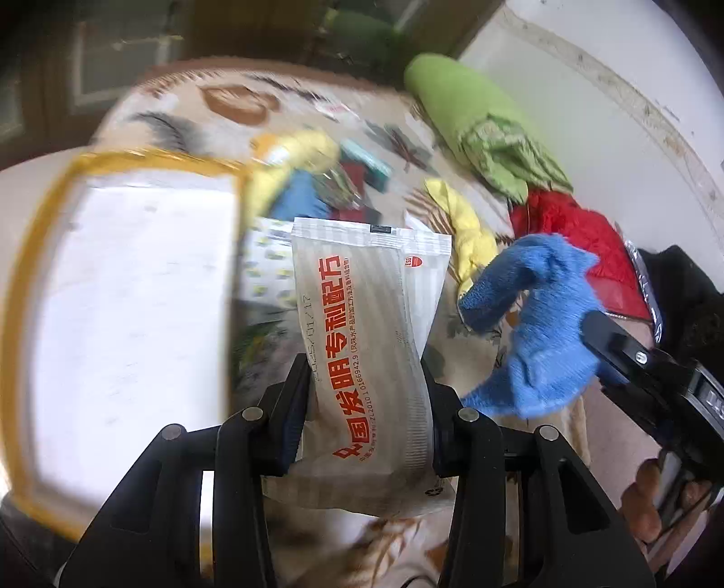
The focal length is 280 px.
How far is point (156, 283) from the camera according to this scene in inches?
7.01

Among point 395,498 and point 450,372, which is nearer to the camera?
point 395,498

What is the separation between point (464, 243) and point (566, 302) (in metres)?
0.252

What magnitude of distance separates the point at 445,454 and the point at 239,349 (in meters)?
0.152

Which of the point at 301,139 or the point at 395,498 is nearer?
the point at 395,498

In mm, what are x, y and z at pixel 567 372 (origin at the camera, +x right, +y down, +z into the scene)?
(98, 35, 100)

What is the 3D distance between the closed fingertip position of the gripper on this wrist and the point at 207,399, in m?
0.116

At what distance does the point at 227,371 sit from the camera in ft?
0.547

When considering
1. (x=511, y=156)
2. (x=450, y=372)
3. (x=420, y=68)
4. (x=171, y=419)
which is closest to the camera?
(x=171, y=419)

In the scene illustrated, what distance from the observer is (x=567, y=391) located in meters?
0.100

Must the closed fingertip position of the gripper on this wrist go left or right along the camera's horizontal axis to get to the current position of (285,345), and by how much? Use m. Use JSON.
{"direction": "left", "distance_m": 0.049}

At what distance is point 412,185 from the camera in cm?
40.4

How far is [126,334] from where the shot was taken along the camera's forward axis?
153mm

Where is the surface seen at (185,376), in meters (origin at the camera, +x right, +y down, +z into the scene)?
(-0.122, 0.057, 0.163)

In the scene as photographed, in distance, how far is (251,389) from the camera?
0.170 metres

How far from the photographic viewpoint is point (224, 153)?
0.262 meters

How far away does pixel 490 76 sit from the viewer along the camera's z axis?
2.489 feet

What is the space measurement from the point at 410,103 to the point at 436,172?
0.260 m

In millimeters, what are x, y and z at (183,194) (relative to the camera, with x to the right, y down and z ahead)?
(-166, -96, 213)

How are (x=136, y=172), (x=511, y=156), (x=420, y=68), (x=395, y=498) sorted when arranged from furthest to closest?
(x=420, y=68) > (x=511, y=156) > (x=136, y=172) > (x=395, y=498)

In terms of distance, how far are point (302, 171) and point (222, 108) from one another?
0.692 ft

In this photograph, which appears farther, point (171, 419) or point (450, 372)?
point (450, 372)

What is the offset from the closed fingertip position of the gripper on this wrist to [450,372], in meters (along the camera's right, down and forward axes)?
(0.095, 0.044, 0.140)

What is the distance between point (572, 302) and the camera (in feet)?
0.351

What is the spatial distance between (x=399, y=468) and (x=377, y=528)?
15.4 centimetres

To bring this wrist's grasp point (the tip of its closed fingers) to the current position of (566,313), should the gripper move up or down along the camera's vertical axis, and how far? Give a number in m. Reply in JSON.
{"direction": "up", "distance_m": 0.027}

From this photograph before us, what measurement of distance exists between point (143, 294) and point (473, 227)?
0.396m
